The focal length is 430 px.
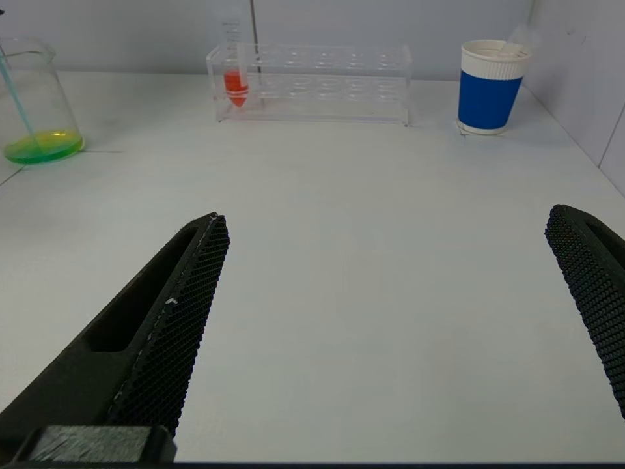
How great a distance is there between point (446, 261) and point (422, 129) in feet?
0.796

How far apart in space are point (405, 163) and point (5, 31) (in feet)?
2.150

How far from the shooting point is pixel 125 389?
0.239 ft

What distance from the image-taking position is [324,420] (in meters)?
0.223

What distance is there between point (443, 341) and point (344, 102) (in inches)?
14.19

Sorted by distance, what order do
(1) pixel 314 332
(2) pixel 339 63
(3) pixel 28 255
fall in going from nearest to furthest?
(1) pixel 314 332 < (3) pixel 28 255 < (2) pixel 339 63

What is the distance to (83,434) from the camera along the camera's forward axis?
0.064m

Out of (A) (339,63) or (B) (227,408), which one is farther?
(A) (339,63)

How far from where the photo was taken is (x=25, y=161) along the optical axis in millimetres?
456

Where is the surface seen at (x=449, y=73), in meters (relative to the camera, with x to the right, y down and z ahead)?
(0.218, -0.255, 0.655)

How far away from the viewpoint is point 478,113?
47.4cm

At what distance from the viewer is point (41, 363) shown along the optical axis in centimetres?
26.3

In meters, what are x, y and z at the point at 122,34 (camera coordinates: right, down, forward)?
(-0.285, -0.303, 0.675)

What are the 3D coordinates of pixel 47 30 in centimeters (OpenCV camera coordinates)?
(-39.7, -30.8, 68.3)

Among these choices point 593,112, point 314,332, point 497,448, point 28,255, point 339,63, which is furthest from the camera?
point 339,63

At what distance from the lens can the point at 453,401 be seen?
0.741ft

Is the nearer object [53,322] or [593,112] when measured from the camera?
[53,322]

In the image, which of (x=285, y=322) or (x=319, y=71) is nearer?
(x=285, y=322)

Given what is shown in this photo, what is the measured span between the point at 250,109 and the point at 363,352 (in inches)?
15.03

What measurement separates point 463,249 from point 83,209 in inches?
12.93

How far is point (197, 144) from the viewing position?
19.20 inches

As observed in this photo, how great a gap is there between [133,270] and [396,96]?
394 mm

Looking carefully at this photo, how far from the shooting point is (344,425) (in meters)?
0.220
